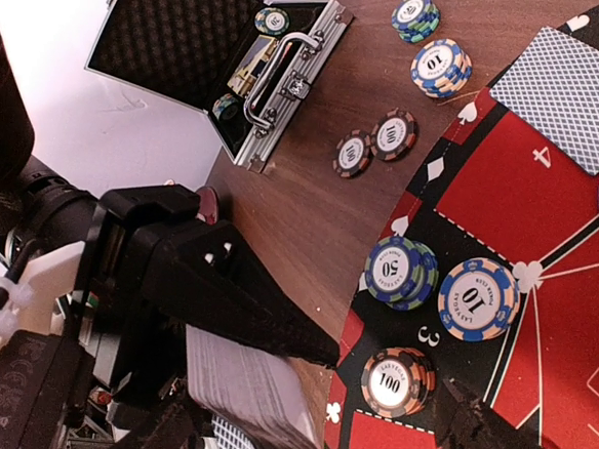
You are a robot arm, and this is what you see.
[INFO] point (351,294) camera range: 23 cm
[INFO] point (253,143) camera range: 36 cm
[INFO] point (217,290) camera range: 11 cm
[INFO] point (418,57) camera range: 21 cm
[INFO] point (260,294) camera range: 15 cm
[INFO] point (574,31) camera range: 13 cm
